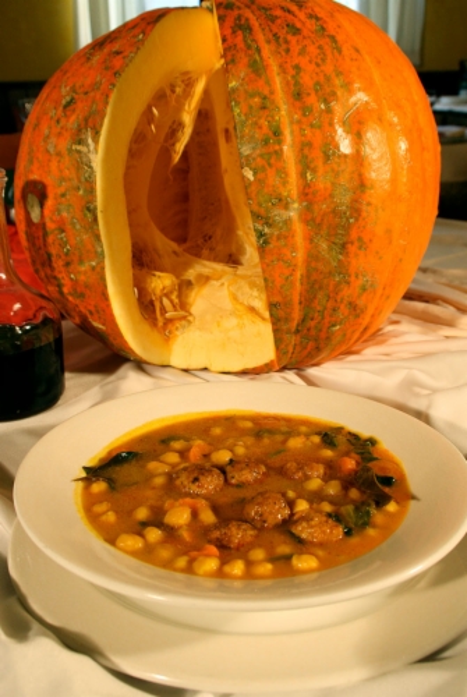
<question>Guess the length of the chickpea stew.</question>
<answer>178 mm.</answer>
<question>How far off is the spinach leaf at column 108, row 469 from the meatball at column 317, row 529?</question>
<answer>134 mm.</answer>
